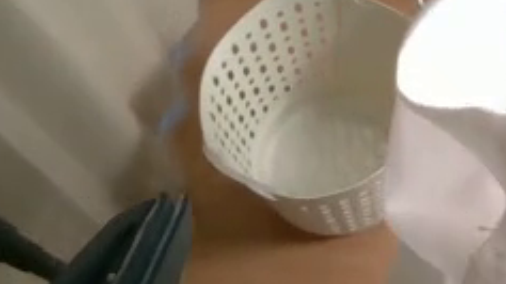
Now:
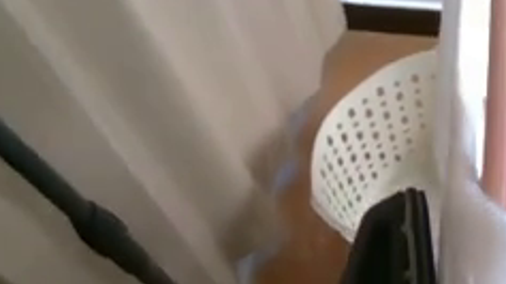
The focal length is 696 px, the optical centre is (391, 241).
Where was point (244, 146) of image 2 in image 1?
[126, 89]
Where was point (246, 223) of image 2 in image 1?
[139, 170]
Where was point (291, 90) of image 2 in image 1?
[169, 26]
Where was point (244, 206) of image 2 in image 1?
[134, 152]
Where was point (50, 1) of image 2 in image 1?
out of view
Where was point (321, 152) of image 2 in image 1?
[208, 94]
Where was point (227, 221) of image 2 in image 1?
[118, 171]
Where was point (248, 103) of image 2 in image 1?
[124, 46]
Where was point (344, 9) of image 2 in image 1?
out of view
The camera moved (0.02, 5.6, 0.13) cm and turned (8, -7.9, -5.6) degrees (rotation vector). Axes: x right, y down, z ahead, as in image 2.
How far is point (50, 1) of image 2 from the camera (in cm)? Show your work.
Same point in image 1: out of view, so can't triangulate
Depth ≈ 72.8 cm
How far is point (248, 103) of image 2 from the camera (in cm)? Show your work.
Same point in image 1: (124, 46)
Lens distortion: small
Corrected for the turn = (124, 46) rotated by (-8, 7.9, 5.6) degrees = (249, 134)
Disparity in y = 134 − 103 = 31 px
Pixels from centre = 134 − 241 = -107 px
Depth = (focal length × move down − pixels from centre × move ahead) ÷ disparity = (696 × 5.6 − (-107) × 0.13) ÷ 31 = (3897.6 − (-13.91)) ÷ 31 = 3911.51 ÷ 31 = 126.2 cm
